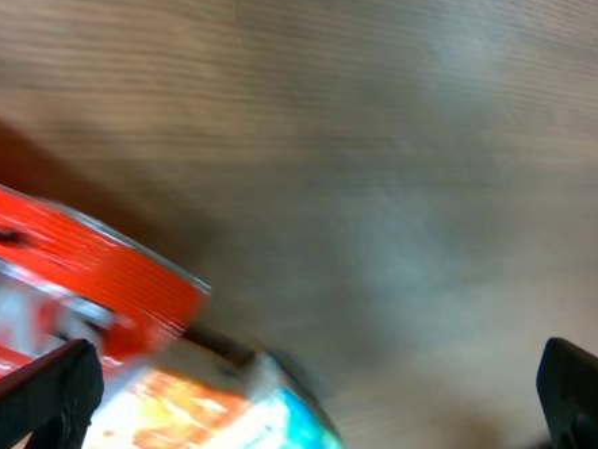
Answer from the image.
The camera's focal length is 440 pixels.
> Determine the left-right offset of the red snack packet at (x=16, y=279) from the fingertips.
78 mm to the left, more or less.
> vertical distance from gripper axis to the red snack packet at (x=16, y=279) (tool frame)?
Around 5 mm up, I think.
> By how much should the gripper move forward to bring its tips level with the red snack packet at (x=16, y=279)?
The red snack packet at (x=16, y=279): 23 mm.
